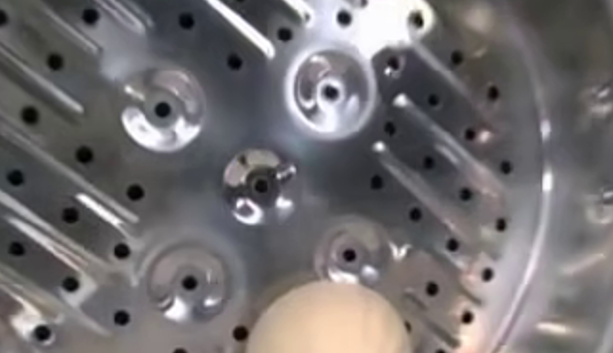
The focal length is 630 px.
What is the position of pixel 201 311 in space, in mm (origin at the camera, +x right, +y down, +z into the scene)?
(-45, 58, 268)

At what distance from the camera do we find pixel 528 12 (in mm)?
275

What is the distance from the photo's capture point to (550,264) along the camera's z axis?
28.8 centimetres

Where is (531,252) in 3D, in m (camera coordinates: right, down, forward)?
(0.109, 0.037, 0.297)

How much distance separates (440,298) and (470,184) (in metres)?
0.056

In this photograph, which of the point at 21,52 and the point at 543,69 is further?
the point at 543,69

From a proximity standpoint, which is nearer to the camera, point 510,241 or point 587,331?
point 587,331

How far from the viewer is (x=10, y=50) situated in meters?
0.252

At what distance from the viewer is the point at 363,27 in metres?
0.281

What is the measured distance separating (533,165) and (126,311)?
0.197 meters

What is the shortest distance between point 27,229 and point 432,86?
183mm

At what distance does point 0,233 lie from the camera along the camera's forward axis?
251 mm

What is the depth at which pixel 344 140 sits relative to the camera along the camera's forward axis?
0.919 feet

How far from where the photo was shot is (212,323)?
0.880 feet

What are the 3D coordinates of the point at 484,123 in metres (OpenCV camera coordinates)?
(0.083, -0.024, 0.296)

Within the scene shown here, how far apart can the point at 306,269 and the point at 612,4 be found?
0.159 meters

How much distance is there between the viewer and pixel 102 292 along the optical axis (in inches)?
10.23

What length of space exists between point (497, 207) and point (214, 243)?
13.4 cm

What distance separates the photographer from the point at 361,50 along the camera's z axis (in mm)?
281

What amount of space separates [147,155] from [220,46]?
0.176ft
